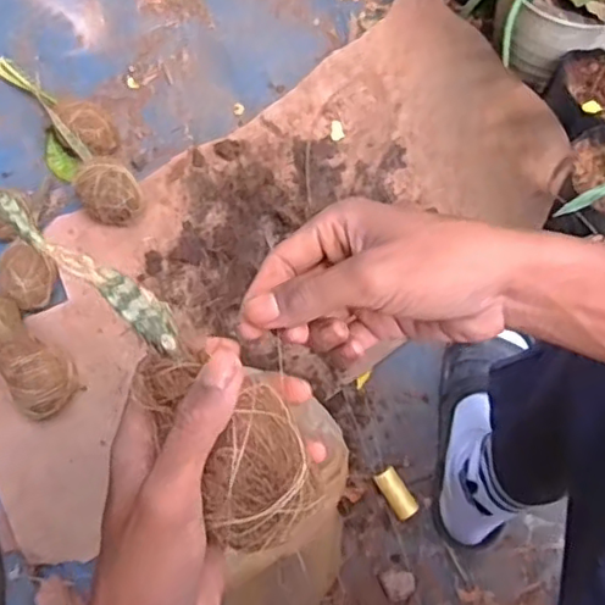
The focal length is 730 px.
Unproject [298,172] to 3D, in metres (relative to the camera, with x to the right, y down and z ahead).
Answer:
(-0.006, -0.176, 0.949)

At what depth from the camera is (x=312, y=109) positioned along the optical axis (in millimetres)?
993

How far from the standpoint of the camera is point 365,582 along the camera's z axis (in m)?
0.801

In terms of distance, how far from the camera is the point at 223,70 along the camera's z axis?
3.344 ft

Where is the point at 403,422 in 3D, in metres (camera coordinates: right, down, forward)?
(0.115, 0.132, 0.852)

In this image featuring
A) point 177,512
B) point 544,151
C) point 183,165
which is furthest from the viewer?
point 183,165

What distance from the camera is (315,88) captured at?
1.004m

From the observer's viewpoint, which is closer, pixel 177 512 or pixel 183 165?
pixel 177 512

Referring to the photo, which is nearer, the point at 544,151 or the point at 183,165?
the point at 544,151

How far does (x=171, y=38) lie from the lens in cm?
104.6

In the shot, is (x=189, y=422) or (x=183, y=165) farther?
(x=183, y=165)

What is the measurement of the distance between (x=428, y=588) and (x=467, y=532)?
80 millimetres

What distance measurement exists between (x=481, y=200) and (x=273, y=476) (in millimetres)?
667

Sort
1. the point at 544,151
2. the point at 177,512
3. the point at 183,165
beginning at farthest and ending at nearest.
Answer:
1. the point at 183,165
2. the point at 544,151
3. the point at 177,512

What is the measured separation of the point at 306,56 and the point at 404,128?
18.8 cm

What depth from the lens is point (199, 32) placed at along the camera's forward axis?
1.047 meters

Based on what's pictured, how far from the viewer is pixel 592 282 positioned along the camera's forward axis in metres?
0.327

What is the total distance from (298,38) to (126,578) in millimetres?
899

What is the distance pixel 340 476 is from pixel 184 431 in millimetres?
392

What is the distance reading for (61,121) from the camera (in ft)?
3.031

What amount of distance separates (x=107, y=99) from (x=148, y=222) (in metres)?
0.223

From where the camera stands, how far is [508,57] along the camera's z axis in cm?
85.8

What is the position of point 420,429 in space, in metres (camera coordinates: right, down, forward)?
(0.133, 0.139, 0.847)
